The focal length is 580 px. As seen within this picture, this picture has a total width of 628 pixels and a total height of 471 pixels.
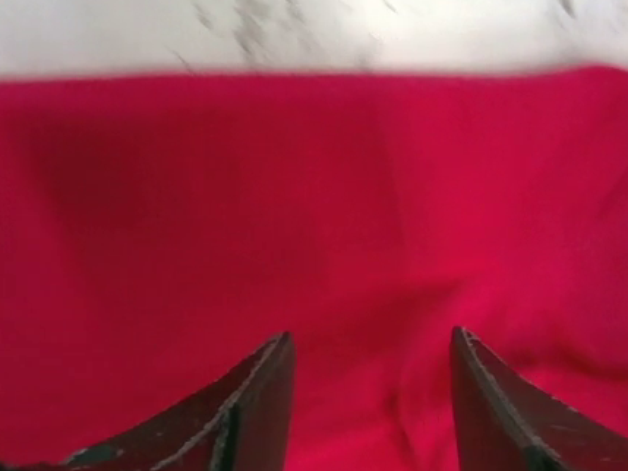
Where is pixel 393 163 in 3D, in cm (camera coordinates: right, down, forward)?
(2.7, -2.5, 19.6)

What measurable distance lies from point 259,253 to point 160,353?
0.135ft

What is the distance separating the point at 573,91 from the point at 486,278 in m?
0.084

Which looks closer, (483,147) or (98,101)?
(98,101)

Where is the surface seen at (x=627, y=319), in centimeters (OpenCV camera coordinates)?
(14.9, 4.0, 25.7)

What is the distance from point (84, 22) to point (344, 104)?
0.249ft

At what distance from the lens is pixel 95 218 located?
159 mm

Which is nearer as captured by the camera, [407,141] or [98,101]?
[98,101]

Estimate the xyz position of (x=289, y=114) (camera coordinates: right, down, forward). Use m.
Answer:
(-0.007, -0.037, 0.179)

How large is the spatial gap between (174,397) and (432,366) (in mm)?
92

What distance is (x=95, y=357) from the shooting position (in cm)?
16.2

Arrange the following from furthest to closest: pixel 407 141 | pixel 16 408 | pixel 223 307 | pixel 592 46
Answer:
pixel 592 46, pixel 407 141, pixel 223 307, pixel 16 408

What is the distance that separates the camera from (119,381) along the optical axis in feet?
0.542

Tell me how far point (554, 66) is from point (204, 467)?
22.0cm

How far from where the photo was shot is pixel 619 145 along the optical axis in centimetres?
23.9

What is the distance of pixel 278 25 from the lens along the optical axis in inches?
7.11

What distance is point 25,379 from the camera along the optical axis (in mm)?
155

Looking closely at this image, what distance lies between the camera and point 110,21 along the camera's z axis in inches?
6.33

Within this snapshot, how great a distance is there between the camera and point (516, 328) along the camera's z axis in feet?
0.749

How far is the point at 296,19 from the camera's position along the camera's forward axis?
18.3 centimetres

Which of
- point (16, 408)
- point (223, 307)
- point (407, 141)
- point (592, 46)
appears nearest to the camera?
point (16, 408)

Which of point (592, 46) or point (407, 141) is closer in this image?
point (407, 141)

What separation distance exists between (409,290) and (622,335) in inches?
5.04
